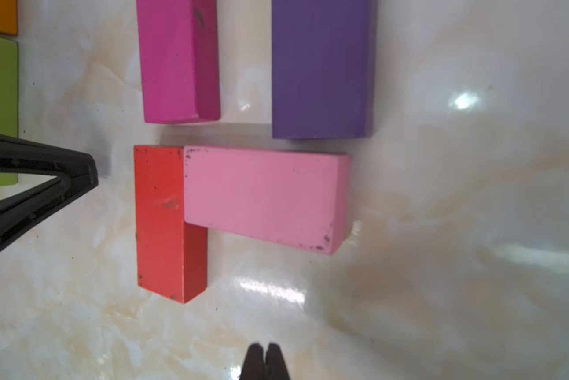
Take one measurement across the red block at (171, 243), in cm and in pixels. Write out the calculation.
Actual size ~ 6.1 cm
Edges: (169, 147), (173, 299)
Size in pixels = sqrt((173 - 169)**2 + (299 - 147)**2) = 152 px
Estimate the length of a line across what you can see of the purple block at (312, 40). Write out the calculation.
Actual size ~ 3.0 cm
Edges: (272, 40), (375, 40)
Size in pixels = 375 - 272 = 103 px
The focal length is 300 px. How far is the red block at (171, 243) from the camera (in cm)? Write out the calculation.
Depth = focal length * actual size / size in pixels = 300 * 6.1 / 152 = 12.0 cm
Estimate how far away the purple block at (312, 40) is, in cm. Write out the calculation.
Depth = focal length * actual size / size in pixels = 300 * 3.0 / 103 = 8.7 cm
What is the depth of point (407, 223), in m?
0.095
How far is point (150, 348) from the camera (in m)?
0.163
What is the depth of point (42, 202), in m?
0.137
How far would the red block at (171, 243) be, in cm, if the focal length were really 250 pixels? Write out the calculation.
Depth = focal length * actual size / size in pixels = 250 * 6.1 / 152 = 10.0 cm
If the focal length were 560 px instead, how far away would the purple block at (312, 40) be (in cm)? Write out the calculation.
Depth = focal length * actual size / size in pixels = 560 * 3.0 / 103 = 16.3 cm
